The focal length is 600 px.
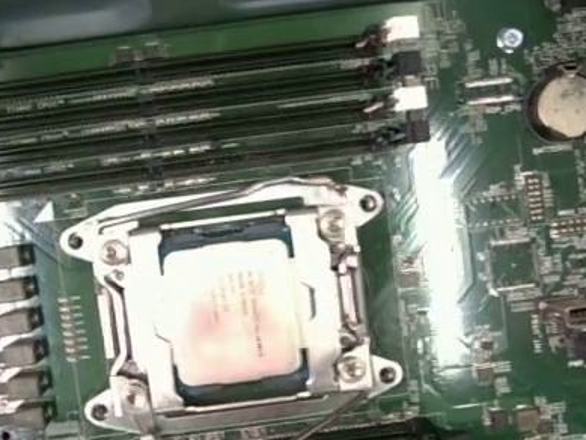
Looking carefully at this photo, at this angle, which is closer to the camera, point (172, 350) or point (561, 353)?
point (172, 350)

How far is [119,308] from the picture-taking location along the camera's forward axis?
182mm

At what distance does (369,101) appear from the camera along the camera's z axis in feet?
0.63

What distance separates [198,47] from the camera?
0.620 feet

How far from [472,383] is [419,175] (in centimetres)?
7.0

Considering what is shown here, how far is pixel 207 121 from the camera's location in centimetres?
18.8

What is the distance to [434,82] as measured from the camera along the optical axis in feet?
0.66

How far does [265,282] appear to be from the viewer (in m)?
0.18

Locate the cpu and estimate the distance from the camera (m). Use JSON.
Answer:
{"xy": [238, 324], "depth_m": 0.184}

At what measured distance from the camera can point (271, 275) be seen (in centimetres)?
18.5

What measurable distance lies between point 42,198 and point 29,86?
0.115ft

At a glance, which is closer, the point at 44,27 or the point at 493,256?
the point at 44,27

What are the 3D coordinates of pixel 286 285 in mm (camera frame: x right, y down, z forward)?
(-2, 20, 186)

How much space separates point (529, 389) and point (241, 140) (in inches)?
4.92

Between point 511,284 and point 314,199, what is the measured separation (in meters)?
0.07

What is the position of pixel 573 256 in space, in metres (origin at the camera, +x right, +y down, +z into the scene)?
(0.091, 0.012, 0.206)

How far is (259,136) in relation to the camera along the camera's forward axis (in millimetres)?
191
